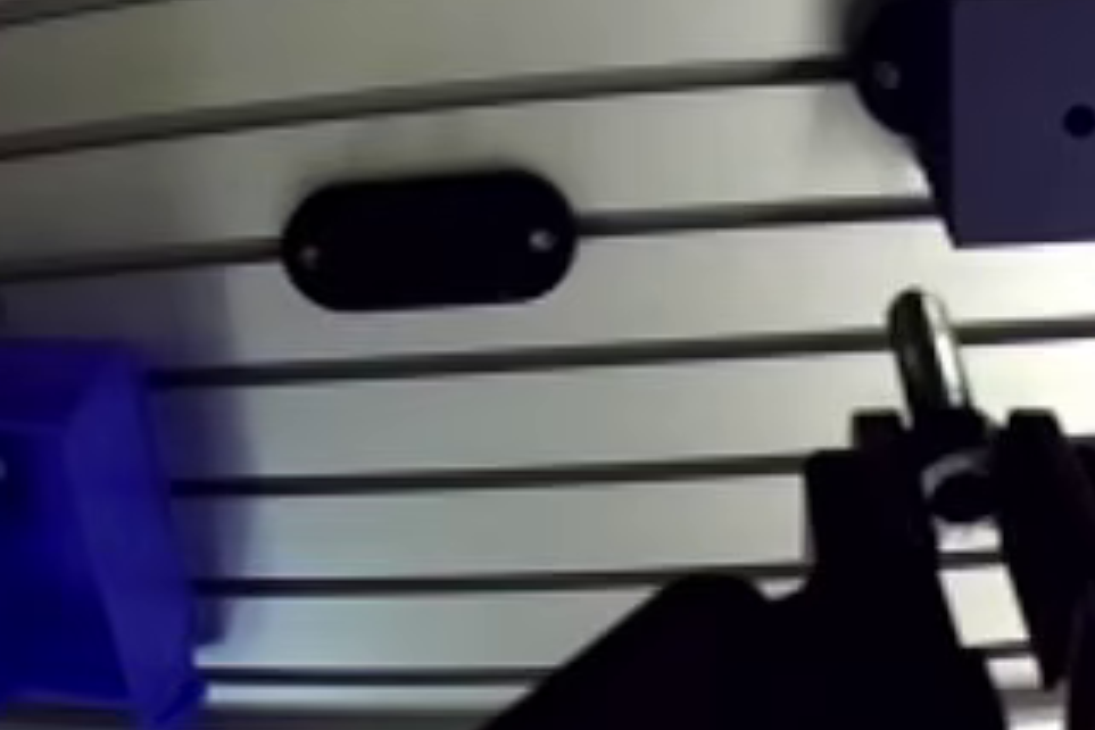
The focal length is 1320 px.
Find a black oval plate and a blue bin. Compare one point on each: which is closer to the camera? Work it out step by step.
Black oval plate: at (448, 237), depth ≈ 43.4 cm
Blue bin: at (42, 578), depth ≈ 51.8 cm
Comparison: 43.4 < 51.8
Closer: black oval plate
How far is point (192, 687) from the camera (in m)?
0.509
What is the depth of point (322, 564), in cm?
51.3
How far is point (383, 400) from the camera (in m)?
0.479
